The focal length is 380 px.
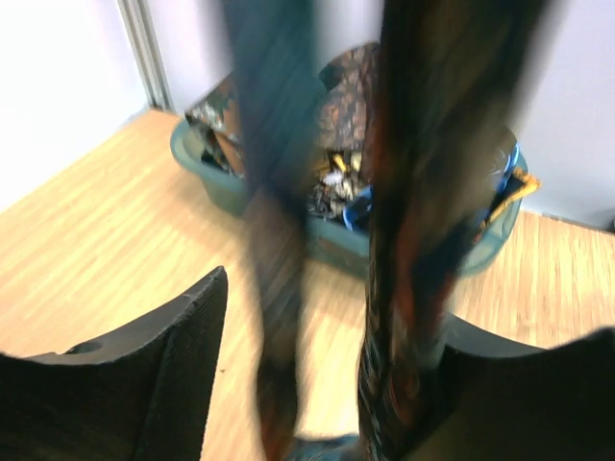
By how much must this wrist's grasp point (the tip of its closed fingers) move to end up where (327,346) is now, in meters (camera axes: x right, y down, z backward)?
(0.020, 0.083, -0.186)

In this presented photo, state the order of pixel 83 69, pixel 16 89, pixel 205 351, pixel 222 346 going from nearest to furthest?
pixel 205 351
pixel 222 346
pixel 16 89
pixel 83 69

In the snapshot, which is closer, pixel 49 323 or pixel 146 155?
pixel 49 323

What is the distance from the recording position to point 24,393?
0.145 feet

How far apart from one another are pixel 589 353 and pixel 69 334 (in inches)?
15.51

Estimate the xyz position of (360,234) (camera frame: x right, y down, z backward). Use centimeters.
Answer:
(4.4, 0.2, -31.9)

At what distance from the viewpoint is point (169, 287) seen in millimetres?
375

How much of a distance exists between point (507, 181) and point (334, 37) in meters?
0.281

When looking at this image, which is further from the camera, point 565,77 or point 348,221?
point 565,77

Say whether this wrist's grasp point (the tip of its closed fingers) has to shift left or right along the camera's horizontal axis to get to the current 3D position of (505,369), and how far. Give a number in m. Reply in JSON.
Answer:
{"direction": "right", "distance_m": 0.031}

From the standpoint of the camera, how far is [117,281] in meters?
0.379

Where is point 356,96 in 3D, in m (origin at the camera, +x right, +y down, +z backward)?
(0.053, -0.148, -0.408)

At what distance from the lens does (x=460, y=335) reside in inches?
3.23

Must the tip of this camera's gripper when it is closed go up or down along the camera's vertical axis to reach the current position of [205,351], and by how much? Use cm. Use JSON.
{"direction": "down", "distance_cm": 1.8}

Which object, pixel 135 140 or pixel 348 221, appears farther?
pixel 135 140

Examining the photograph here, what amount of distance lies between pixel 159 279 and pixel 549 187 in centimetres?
48.7

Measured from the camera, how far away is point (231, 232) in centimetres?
42.9

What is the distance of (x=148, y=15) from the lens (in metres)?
0.563

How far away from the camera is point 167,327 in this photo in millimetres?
87

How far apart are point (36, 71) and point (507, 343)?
1.946 feet

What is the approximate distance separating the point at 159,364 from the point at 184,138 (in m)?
0.374

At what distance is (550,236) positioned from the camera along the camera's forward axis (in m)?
0.435

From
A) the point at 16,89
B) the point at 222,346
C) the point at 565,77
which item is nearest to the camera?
the point at 222,346

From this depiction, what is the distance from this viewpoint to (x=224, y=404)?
29.9cm

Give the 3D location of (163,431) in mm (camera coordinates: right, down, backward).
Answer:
(-31, 43, -80)

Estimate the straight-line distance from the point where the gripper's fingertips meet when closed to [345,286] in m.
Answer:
0.238

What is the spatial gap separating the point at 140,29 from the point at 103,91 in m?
0.112
